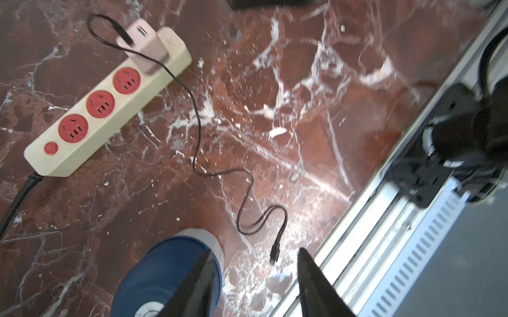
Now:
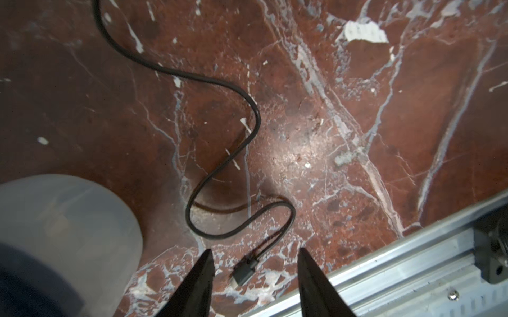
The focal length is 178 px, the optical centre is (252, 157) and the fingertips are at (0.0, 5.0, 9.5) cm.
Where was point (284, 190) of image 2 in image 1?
[276, 202]
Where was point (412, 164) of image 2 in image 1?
[328, 165]
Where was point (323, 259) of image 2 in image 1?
[315, 232]
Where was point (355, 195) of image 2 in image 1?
[311, 191]
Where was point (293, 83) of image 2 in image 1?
[259, 158]
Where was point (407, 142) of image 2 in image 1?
[319, 158]
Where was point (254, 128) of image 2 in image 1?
[251, 180]
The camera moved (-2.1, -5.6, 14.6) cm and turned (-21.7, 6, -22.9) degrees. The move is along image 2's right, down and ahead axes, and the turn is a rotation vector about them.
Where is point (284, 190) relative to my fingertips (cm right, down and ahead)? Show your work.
In image 1: (276, 202)
Lens distortion: small
Corrected for the turn = (276, 202) rotated by (21.7, -6, 22.9) degrees = (252, 137)
Disparity in y = 137 - 190 = -53 px
Pixels from centre = 137 - 157 = -20 px
Depth = (focal length × move down - pixels from centre × move ahead) / disparity = (178 × (-5.6) - (-20) × 14.6) / (-53) = (-996.8 - (-292)) / (-53) = -704.8 / (-53) = 13.3 cm
Right of the camera ≈ 2.4 cm
Down from the camera ≈ 2.3 cm
From the fingertips = (right, down, depth) - fingertips = (2.4, 2.3, 13.3) - (0.0, 5.0, 9.5) = (2.4, -2.7, 3.8) cm
Between the fingers? no
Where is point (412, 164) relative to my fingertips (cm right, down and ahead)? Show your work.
In image 1: (328, 165)
Lens distortion: small
Corrected for the turn = (328, 165) rotated by (21.7, -6, 22.9) degrees = (313, 124)
Disparity in x = 313 - 412 = -99 px
Pixels from centre = 313 - 252 = 61 px
Depth = (focal length × move right - pixels from centre × move ahead) / disparity = (178 × (-2.1) - 61 × 14.6) / (-99) = (-373.8 - 890.6) / (-99) = -1264.4 / (-99) = 12.8 cm
Right of the camera = (x - centre x) × depth / focal length = (412 - 252) × 12.8 / 178 = 11.5 cm
Down from the camera = (y - centre y) × depth / focal length = (164 - 157) × 12.8 / 178 = 0.5 cm
From the fingertips = (right, down, depth) - fingertips = (11.5, 0.5, 12.8) - (0.0, 5.0, 9.5) = (11.5, -4.5, 3.3) cm
Between the fingers? no
